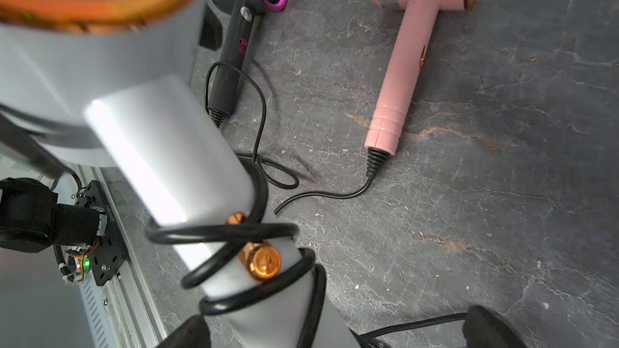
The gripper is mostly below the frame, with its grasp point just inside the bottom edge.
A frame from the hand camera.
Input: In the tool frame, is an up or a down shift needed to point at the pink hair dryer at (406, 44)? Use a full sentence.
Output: In the gripper's frame, pointing straight at the pink hair dryer at (406, 44) requires the gripper to move up.
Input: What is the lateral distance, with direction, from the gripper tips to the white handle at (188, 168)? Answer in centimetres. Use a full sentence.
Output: The left-right offset of the white handle at (188, 168) with respect to the end effector is 5 centimetres to the left.
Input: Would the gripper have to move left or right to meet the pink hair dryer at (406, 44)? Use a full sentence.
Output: Aligning the TCP with the pink hair dryer at (406, 44) requires a shift to the right.
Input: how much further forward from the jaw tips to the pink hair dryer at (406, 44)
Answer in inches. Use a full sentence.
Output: Moving straight along its axis, the tool tip reaches the level of the pink hair dryer at (406, 44) after 10 inches.
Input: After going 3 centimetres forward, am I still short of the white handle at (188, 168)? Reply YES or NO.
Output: NO
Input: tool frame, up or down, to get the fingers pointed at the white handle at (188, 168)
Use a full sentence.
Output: In gripper coordinates, pointing straight at the white handle at (188, 168) requires the gripper to move up.
